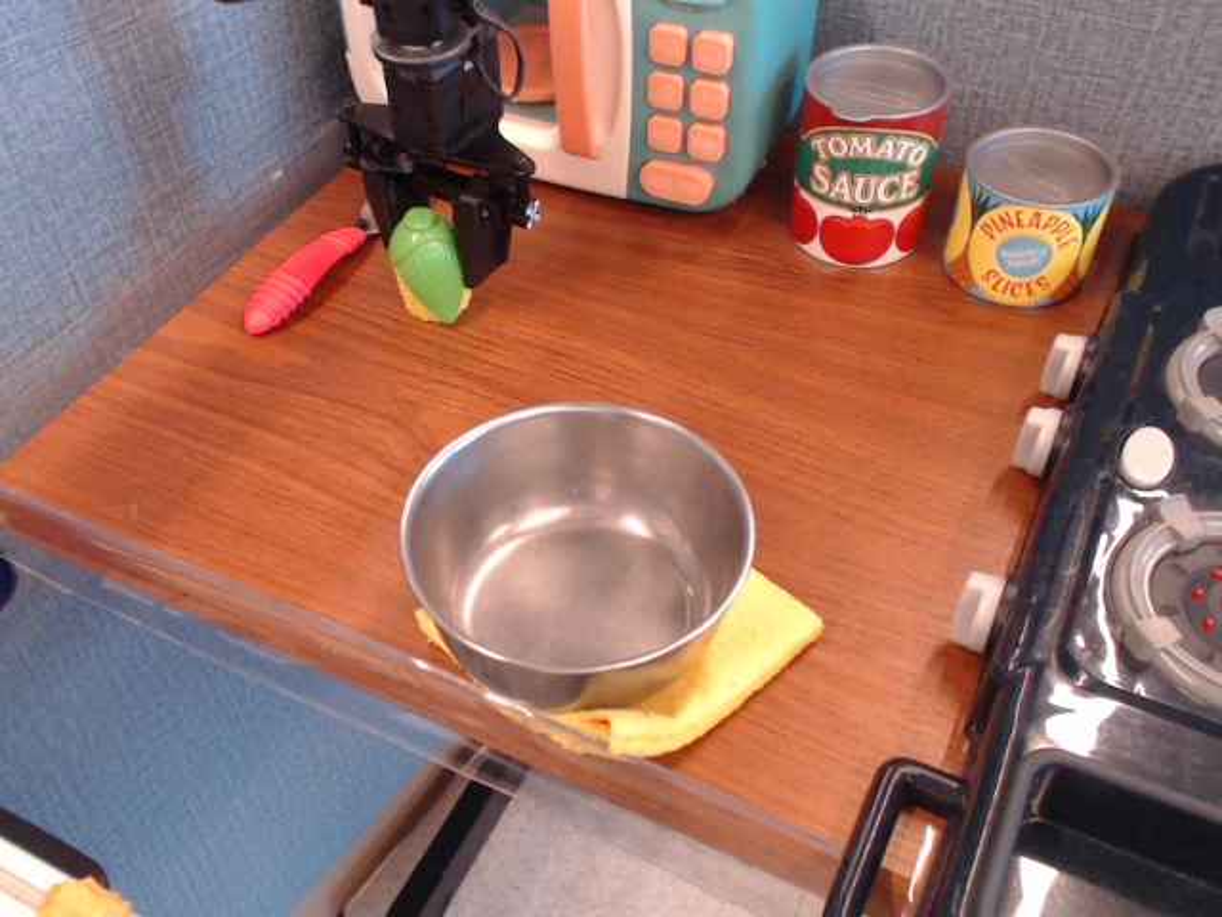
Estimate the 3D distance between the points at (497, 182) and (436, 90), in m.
0.047
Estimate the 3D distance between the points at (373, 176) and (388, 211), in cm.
1.7
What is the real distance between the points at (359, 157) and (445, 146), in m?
0.052
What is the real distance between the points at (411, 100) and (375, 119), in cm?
3.9
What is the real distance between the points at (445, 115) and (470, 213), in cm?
4.2
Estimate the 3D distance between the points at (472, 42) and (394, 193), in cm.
8.2
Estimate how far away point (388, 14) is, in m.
0.455
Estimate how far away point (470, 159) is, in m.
0.490
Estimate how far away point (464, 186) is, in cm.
50.9
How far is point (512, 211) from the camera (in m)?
0.500
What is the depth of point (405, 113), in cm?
48.8
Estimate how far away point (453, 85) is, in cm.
47.9
